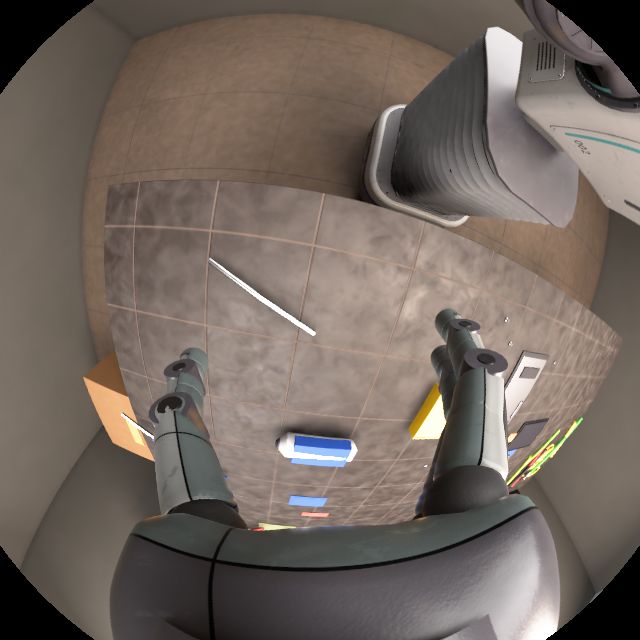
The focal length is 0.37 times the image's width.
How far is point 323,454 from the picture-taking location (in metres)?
0.435

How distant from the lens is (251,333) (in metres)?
0.383

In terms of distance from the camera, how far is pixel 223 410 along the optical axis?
1.478 feet

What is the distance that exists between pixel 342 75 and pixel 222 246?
119.9cm

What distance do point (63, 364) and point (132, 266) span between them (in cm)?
155.3

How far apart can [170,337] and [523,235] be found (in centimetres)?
180.2

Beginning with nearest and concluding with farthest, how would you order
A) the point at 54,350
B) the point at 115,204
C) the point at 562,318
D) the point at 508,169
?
the point at 508,169
the point at 115,204
the point at 562,318
the point at 54,350

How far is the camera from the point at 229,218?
0.311m

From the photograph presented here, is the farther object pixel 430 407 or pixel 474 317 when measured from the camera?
pixel 430 407

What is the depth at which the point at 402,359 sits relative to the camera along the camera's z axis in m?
0.414

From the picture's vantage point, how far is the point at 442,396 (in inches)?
3.81

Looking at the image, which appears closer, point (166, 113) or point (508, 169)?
point (508, 169)

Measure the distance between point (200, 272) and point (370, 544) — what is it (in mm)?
390

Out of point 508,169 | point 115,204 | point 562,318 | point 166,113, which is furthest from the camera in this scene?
point 166,113

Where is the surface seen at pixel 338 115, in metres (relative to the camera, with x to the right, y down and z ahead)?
(0.087, -0.966, 0.818)

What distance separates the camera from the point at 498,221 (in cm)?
101.4

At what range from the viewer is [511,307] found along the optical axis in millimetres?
383

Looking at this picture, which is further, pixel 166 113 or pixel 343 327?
pixel 166 113

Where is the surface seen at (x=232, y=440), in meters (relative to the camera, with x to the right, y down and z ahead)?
(-0.210, 0.290, 0.490)

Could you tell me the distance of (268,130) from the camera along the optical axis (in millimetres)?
837

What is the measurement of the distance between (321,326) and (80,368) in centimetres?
192.3

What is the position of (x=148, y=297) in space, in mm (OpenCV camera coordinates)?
(-313, -41, 350)

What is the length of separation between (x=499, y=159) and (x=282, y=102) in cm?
105.3
